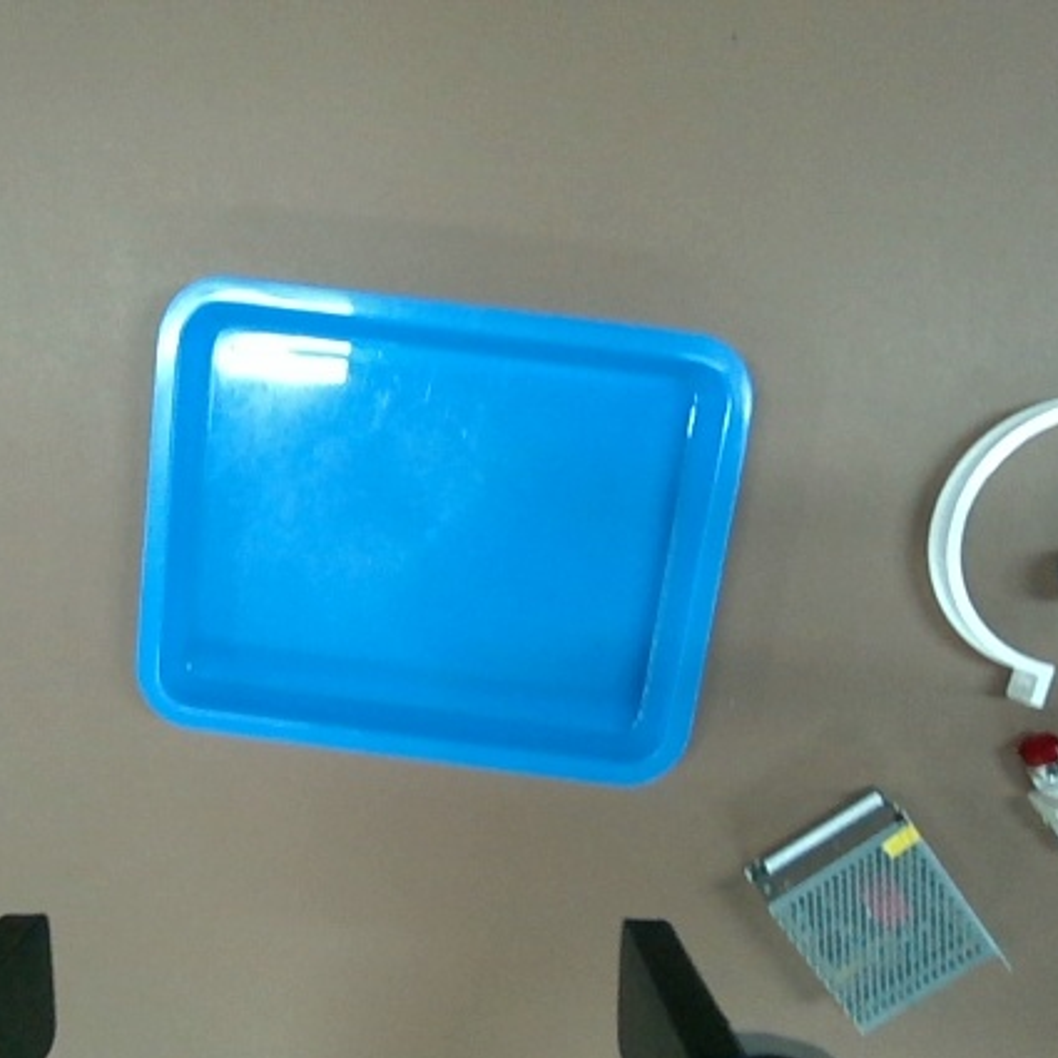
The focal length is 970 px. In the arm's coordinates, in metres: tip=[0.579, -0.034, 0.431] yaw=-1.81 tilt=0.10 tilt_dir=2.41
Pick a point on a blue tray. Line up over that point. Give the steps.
Blue tray: pixel (441, 521)
Going straight down, the gripper lands at: (411, 588)
Error right in the picture ≈ 0.019 m
Error up in the picture ≈ 0.041 m
Picture right, in the arm's axes = (cos(yaw), sin(yaw)) = (cos(-1.81), sin(-1.81)) = (-0.237, -0.972)
Picture up, in the arm's axes = (-sin(yaw), cos(yaw)) = (0.972, -0.237)
Move = error right × picture right + error up × picture up = 0.019 × (-0.237, -0.972) + 0.041 × (0.972, -0.237) = (0.035, -0.028) m
New position = tip + move = (0.579, -0.034) + (0.035, -0.028) = (0.614, -0.062) m
Distance to move = √(0.035² + (-0.028)²) = 0.045 m
Lined up to begin with (within 0.02 m)? 0.045 ≥ 0.02, so no
